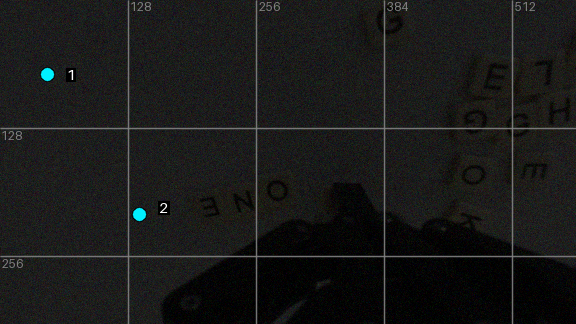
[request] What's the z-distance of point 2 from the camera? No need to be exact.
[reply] 19 cm
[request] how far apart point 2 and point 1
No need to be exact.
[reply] 8 cm
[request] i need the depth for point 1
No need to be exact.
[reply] 16 cm
